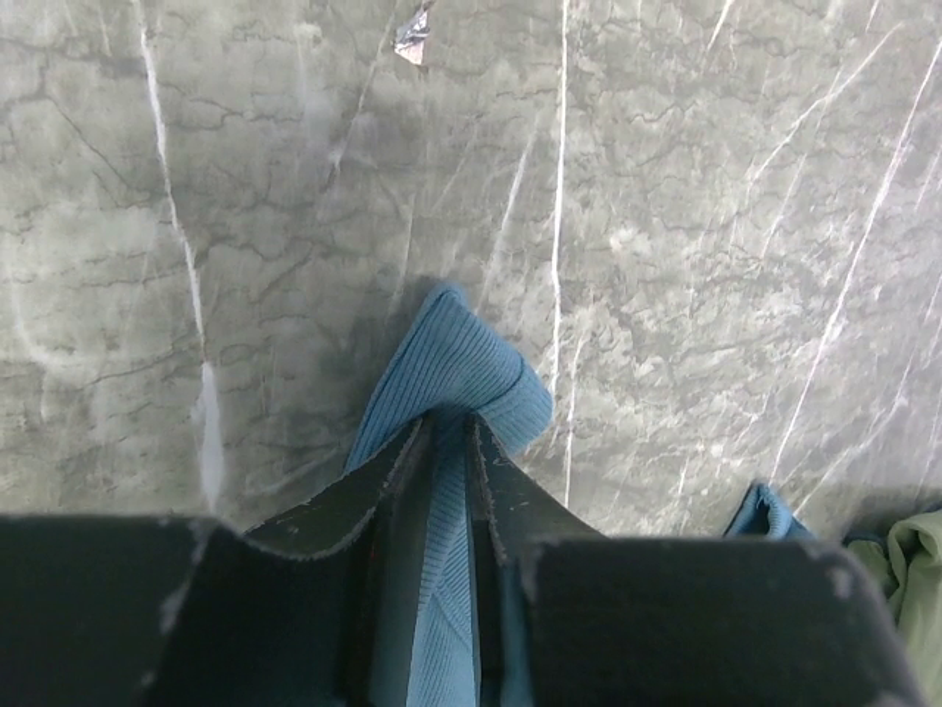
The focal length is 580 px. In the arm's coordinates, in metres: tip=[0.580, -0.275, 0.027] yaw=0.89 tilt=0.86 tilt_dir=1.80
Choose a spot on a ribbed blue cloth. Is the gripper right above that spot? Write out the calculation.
Ribbed blue cloth: pixel (452, 368)
Going straight down, the gripper lands at: (440, 422)
Gap right in the image ≈ 0.002 m
Gap up in the image ≈ 0.015 m
Image right, in the arm's axes = (cos(yaw), sin(yaw)) = (cos(0.89), sin(0.89)) = (0.629, 0.777)
Image up, in the arm's axes = (-sin(yaw), cos(yaw)) = (-0.777, 0.629)
Move = gap right * image right + gap up * image up = 0.002 * (0.629, 0.777) + 0.015 * (-0.777, 0.629) = (-0.010, 0.011) m
Goal = tip + move = (0.580, -0.275) + (-0.010, 0.011) = (0.570, -0.264) m
Length of the move = sqrt((-0.010)^2 + 0.011^2) = 0.015 m
Lined up (within 0.02 m)? 0.015 < 0.02, so yes
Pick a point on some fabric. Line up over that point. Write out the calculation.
Fabric: pixel (904, 563)
Going straight down, the gripper lands at: (440, 422)
Gap right in the image ≈ 0.290 m
Gap up in the image ≈ -0.133 m
Image right, in the arm's axes = (cos(yaw), sin(yaw)) = (cos(0.89), sin(0.89)) = (0.629, 0.777)
Image up, in the arm's axes = (-sin(yaw), cos(yaw)) = (-0.777, 0.629)
Move = gap right * image right + gap up * image up = 0.290 * (0.629, 0.777) + (-0.133) * (-0.777, 0.629) = (0.286, 0.142) m
Goal = tip + move = (0.580, -0.275) + (0.286, 0.142) = (0.866, -0.133) m
Length of the move = sqrt(0.286^2 + 0.142^2) = 0.319 m
Lined up to begin with (within 0.02 m)? 0.319 >= 0.02, so no
